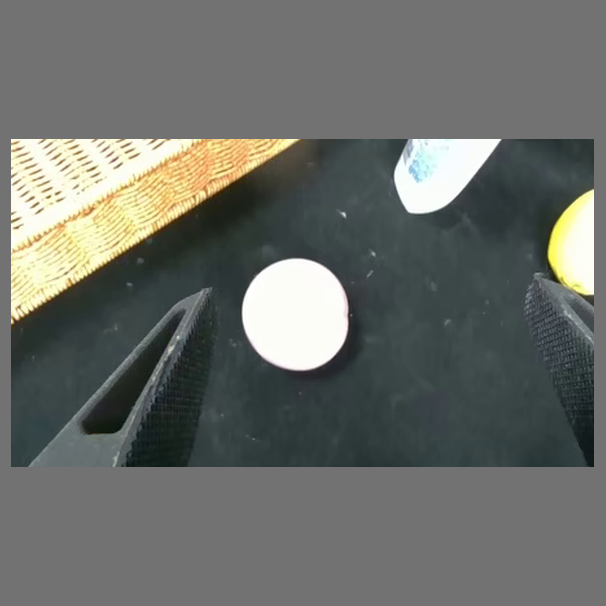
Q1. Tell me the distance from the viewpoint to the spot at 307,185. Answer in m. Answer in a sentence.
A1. That's 0.318 meters.

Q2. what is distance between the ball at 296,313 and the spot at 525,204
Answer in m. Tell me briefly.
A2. ~0.218 meters

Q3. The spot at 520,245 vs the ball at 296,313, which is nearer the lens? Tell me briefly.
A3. the ball at 296,313

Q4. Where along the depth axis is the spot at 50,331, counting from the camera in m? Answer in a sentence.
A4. I'd say 0.276 meters.

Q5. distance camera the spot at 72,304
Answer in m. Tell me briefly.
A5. Estimated at 0.282 meters.

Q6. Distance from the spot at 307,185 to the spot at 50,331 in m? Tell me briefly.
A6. Close to 0.199 meters.

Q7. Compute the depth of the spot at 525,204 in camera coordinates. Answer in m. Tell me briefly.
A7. Somewhere near 0.327 meters.

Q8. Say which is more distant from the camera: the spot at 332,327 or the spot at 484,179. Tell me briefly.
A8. Probably the spot at 484,179.

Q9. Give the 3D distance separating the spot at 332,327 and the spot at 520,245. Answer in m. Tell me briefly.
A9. Around 0.176 meters.

